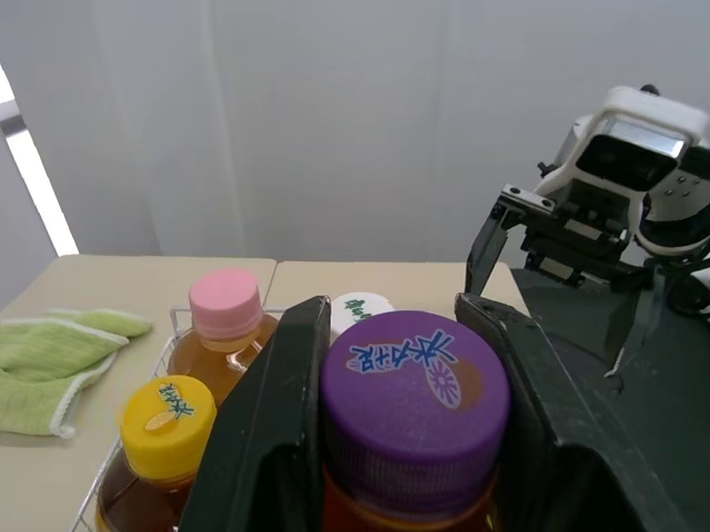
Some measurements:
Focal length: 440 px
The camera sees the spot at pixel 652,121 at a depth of 19.0 cm.
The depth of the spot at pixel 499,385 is 6.8 cm.
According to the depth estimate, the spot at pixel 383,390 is 6.8 cm from the camera.
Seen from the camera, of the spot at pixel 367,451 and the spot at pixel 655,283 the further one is the spot at pixel 655,283.
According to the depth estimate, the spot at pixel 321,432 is 6.8 cm from the camera.
